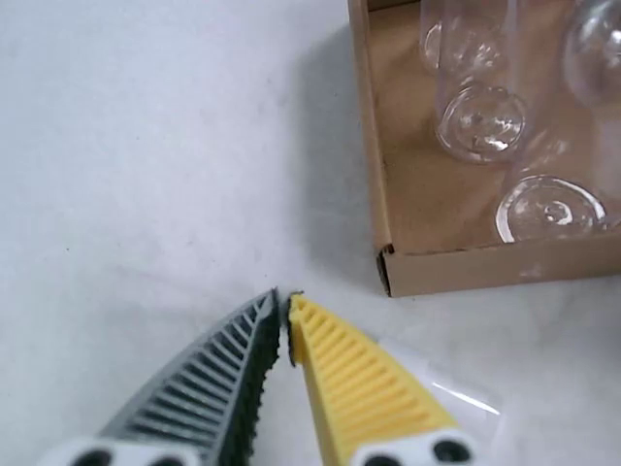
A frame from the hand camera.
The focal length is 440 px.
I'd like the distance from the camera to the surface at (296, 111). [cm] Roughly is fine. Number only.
21
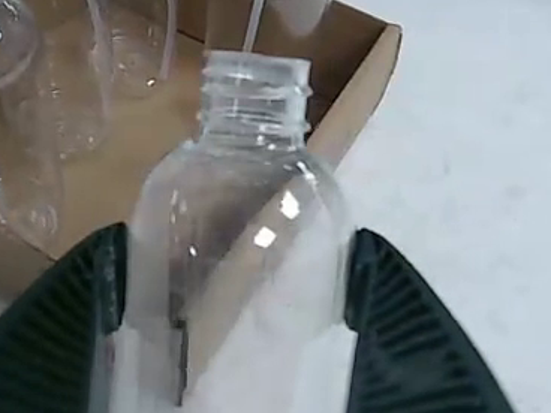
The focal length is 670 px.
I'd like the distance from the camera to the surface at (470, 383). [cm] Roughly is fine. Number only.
9
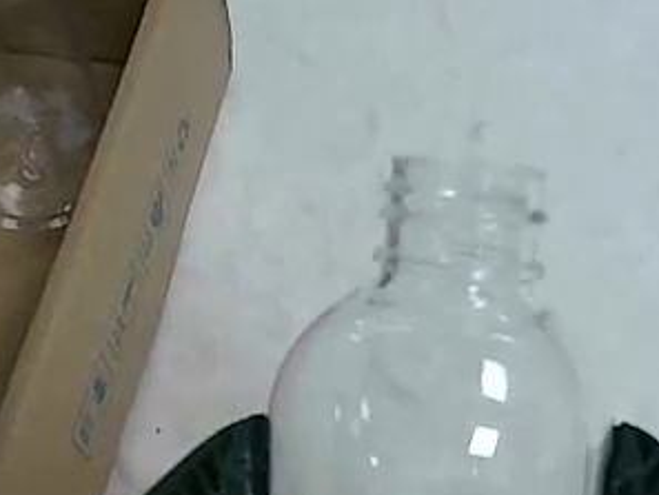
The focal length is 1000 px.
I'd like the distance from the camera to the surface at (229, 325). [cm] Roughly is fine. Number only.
26
